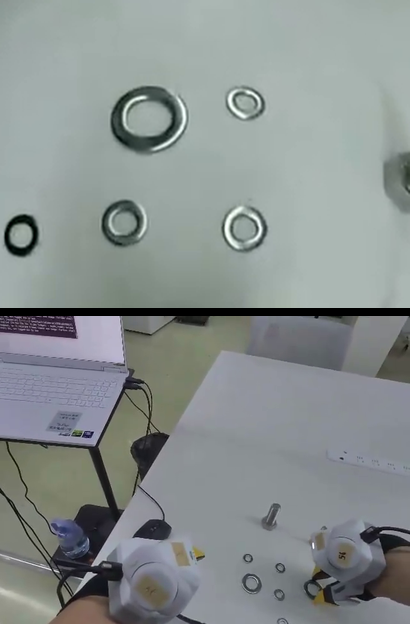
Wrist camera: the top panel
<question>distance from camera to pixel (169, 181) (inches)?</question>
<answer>5.4 in</answer>
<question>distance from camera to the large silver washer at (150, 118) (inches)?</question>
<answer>5.9 in</answer>
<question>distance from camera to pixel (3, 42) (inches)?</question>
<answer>6.6 in</answer>
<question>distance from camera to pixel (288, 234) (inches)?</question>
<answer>5.2 in</answer>
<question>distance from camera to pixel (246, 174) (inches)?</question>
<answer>5.6 in</answer>
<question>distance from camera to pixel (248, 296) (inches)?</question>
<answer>4.7 in</answer>
